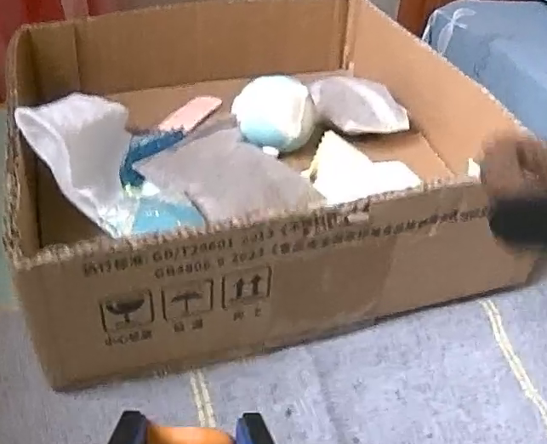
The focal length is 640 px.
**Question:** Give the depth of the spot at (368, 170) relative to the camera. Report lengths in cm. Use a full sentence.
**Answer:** From the lens, the spot at (368, 170) is about 33.9 cm away.

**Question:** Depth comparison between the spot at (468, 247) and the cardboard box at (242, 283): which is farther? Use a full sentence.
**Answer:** From the camera's viewpoint, the farther of the spot at (468, 247) and the cardboard box at (242, 283) is the spot at (468, 247).

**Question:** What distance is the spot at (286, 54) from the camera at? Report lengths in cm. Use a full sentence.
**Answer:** Measured from the camera, the spot at (286, 54) is 47.6 cm away.

